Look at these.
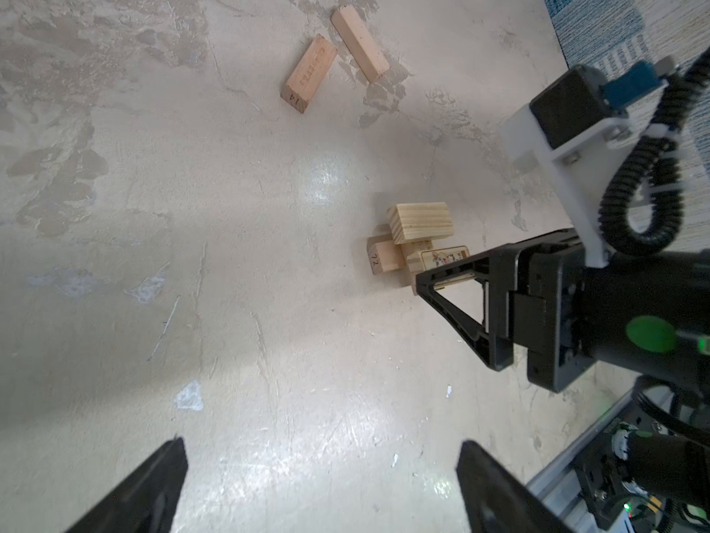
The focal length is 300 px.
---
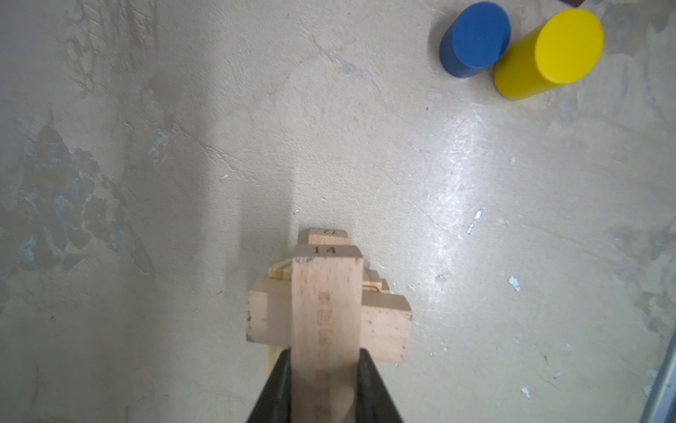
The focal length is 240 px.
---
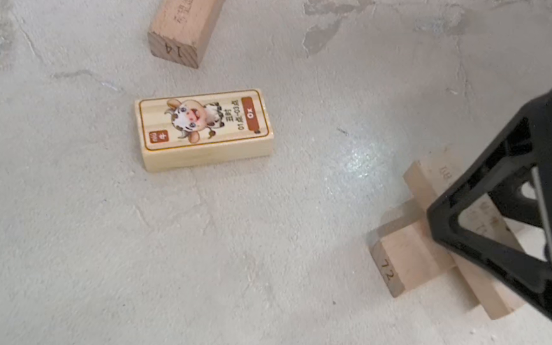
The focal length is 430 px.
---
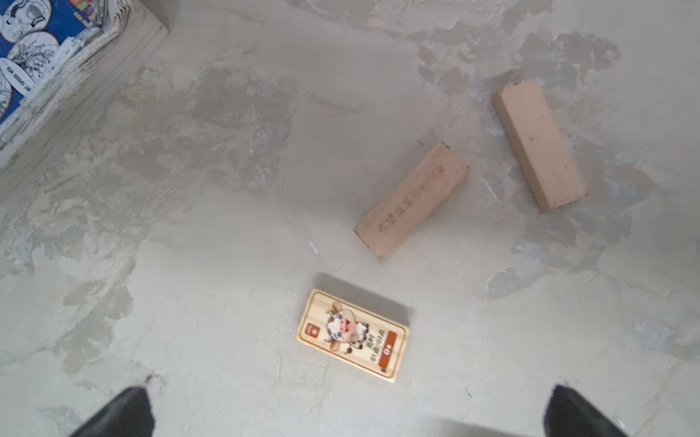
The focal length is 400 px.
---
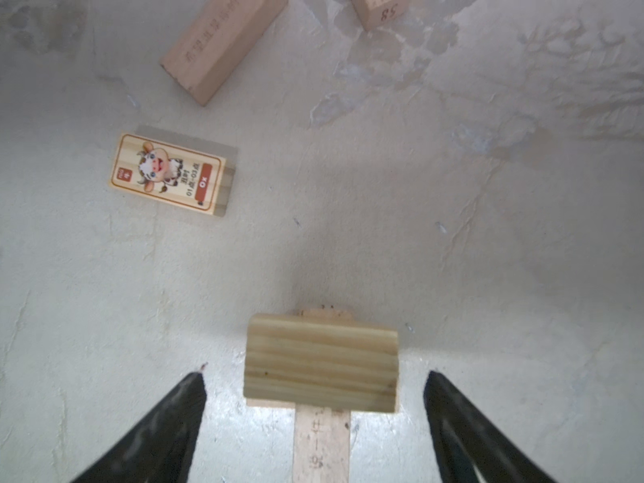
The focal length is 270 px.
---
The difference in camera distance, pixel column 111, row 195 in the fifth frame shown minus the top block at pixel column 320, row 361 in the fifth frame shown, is 5 centimetres.
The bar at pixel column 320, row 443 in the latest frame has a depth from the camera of 12 centimetres.
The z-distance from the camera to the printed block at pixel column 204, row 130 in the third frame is 21 centimetres.
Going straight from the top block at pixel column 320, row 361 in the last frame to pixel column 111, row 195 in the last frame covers 15 centimetres.
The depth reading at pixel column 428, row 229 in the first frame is 26 centimetres.
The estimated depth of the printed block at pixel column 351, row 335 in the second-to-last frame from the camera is 23 centimetres.
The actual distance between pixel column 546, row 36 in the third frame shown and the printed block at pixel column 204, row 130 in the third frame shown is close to 25 centimetres.
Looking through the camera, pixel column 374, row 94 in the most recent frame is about 15 centimetres away.
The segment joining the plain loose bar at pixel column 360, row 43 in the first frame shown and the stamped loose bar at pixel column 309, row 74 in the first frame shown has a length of 8 centimetres.
